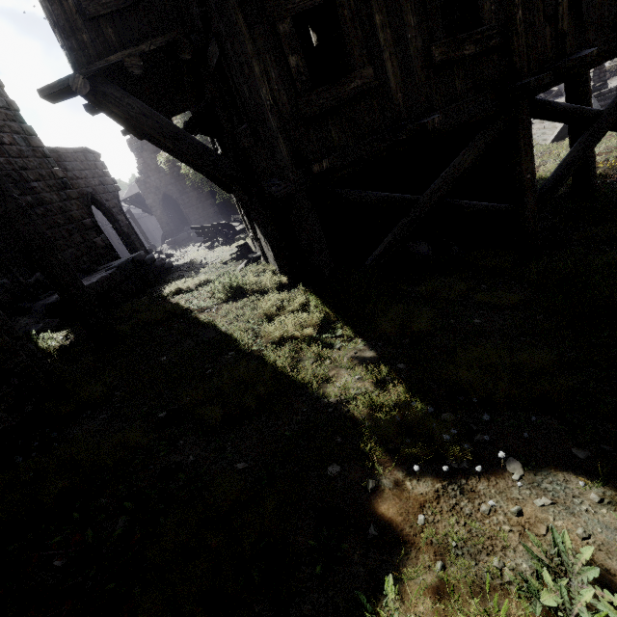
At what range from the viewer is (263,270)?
31.4 feet

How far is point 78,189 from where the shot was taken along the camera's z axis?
1498 centimetres

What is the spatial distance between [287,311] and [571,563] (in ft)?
13.9

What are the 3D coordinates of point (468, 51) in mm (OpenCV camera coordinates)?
(2640, -4252, 5105)

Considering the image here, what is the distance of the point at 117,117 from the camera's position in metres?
7.20

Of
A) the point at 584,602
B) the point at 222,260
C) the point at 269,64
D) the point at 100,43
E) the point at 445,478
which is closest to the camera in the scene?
the point at 584,602

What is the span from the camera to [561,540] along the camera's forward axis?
1.62 m

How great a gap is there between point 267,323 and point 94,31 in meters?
6.02

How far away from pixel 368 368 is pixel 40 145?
15595 mm

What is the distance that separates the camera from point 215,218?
3161 cm

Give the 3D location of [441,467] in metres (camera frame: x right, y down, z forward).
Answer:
(0.98, 1.17, 2.27)

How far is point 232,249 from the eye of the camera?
15.0 metres

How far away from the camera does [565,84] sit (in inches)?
345

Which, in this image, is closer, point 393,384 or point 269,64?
point 393,384

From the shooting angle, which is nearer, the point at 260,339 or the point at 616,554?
the point at 616,554

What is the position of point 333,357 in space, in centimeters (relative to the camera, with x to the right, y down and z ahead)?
(33, 65, 413)

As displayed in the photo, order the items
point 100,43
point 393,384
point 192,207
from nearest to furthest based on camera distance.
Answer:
point 393,384 < point 100,43 < point 192,207

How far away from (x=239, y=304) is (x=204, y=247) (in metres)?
14.0

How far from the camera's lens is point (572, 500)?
6.19ft

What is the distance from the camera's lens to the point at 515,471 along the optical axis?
2.12 m

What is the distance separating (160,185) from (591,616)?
3489cm

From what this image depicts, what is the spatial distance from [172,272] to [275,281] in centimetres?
784

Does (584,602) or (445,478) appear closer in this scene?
(584,602)
